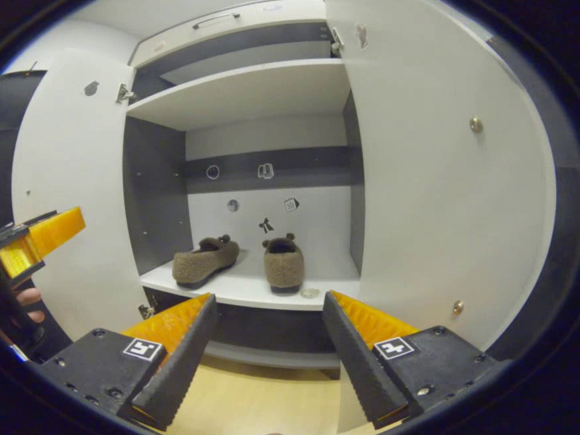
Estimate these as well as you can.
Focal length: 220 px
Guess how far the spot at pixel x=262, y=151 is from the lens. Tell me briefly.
About 0.57 m from the camera.
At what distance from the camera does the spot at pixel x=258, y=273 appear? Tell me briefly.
Estimated at 0.47 m.
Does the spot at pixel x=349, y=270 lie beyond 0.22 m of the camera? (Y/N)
Y.
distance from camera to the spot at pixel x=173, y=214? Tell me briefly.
I'd say 0.55 m.
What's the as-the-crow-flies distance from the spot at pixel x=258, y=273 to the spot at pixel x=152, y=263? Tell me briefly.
approx 0.27 m
